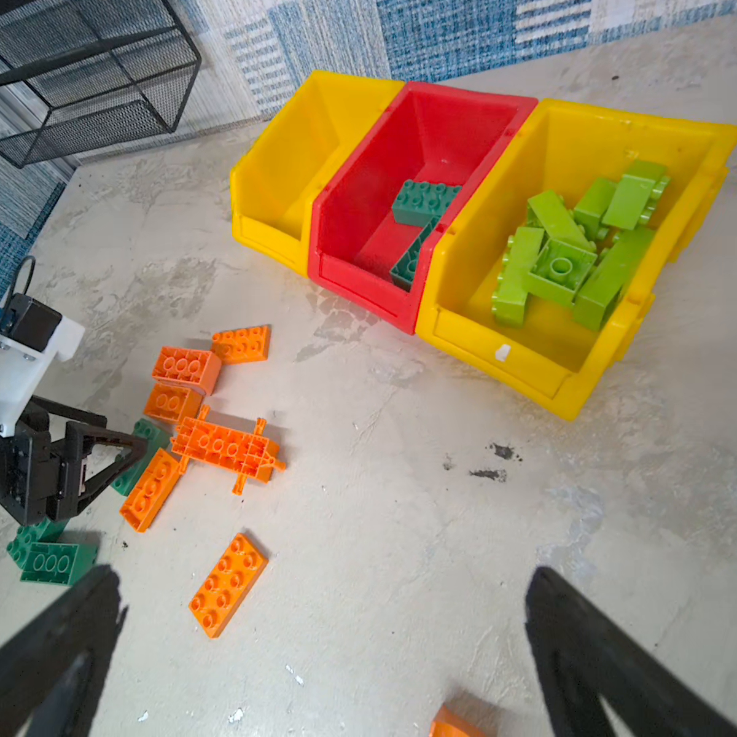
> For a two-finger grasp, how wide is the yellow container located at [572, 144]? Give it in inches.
4.7 in
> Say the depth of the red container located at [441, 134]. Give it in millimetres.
The depth is 379 mm.
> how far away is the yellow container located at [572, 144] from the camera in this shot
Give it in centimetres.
30.4 cm.
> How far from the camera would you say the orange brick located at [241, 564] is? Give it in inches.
12.5 in from the camera.
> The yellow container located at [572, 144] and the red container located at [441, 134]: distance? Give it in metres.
I get 0.115 m.
